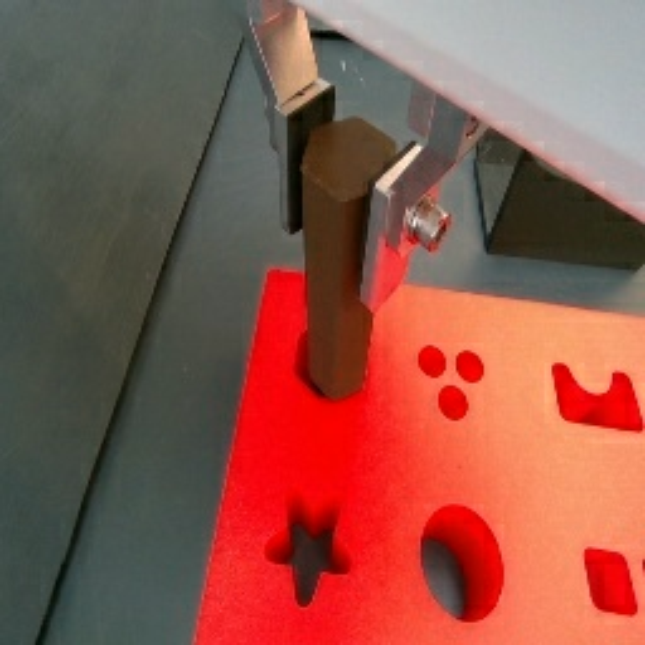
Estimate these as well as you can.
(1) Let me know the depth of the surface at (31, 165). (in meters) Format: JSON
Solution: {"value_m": 0.233}
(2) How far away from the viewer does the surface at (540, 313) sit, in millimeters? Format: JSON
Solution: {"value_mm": 224}
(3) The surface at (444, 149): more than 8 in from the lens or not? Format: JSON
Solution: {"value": false}
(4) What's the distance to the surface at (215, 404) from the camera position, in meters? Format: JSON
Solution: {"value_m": 0.253}
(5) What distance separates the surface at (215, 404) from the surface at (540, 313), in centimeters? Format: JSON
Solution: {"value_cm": 19.9}
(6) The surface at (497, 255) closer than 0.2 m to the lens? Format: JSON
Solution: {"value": false}
